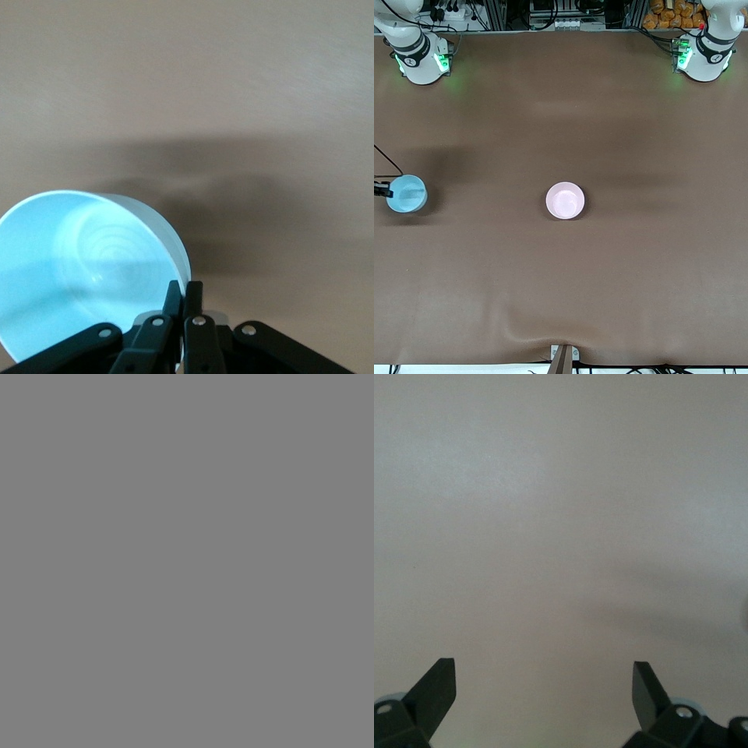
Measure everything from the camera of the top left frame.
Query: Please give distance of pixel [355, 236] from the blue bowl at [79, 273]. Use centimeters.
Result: I get 19.4 cm.
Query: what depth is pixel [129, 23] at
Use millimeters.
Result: The depth is 211 mm.
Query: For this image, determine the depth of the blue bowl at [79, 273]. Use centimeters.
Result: Looks like 21.4 cm.
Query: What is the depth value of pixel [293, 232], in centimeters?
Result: It's 21.3 cm away.
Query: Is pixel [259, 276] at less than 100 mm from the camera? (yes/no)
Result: no
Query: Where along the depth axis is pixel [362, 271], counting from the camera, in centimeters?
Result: 20.6 cm.
